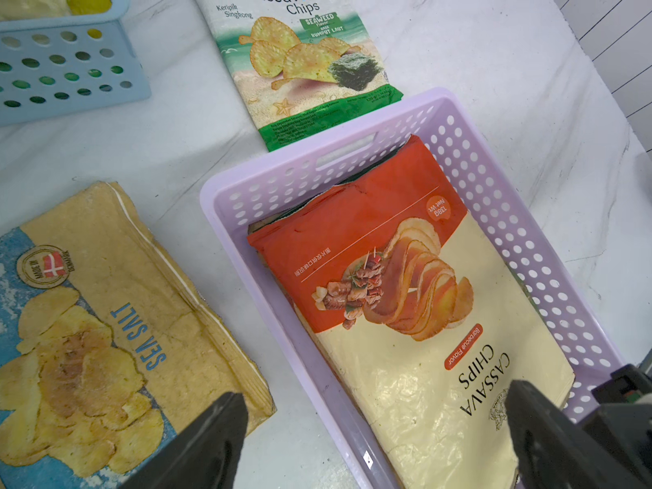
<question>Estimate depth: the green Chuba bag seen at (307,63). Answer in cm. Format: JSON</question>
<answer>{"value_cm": 31.5}</answer>
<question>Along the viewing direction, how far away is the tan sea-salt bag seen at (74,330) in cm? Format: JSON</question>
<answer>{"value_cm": 21.0}</answer>
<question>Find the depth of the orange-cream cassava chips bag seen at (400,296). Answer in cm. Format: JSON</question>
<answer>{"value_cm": 22.5}</answer>
